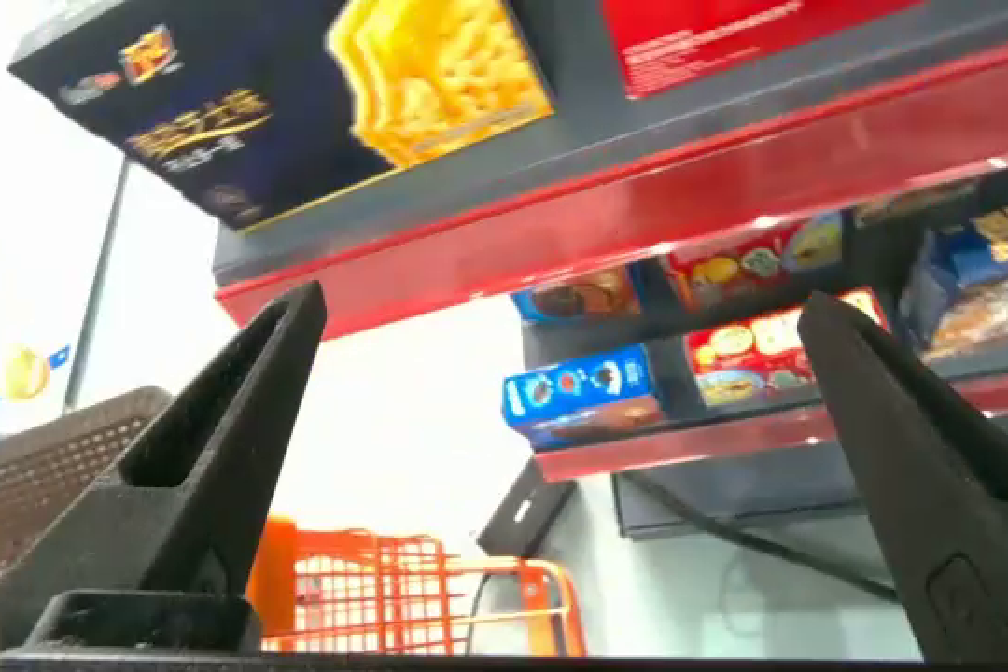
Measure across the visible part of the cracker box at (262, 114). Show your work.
Real size ≈ 17.2 cm
Opposite edges: (66, 114), (547, 114)
Size in pixels = 547 - 66 = 481 px
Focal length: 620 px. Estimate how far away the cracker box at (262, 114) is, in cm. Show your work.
Distance from the camera = focal length · real size / size in pixels = 620 · 17.2 / 481 = 22.2 cm
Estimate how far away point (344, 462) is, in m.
1.298
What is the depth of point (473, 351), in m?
1.273
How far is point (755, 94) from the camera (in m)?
0.203
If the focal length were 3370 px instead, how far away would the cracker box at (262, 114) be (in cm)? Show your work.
Distance from the camera = focal length · real size / size in pixels = 3370 · 17.2 / 481 = 120.5 cm
